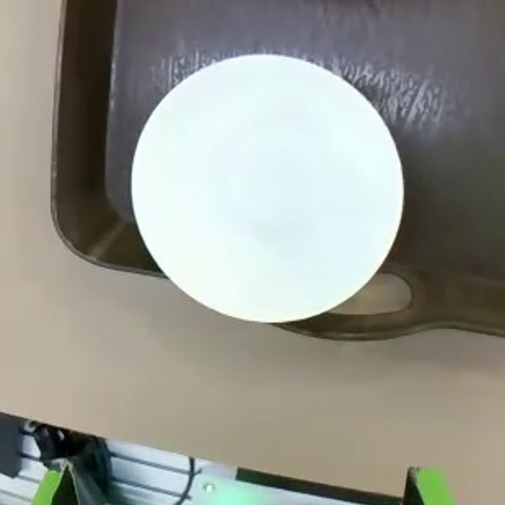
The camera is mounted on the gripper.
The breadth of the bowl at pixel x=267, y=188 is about 11.3 centimeters.
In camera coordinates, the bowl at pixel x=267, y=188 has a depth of 23.7 centimeters.
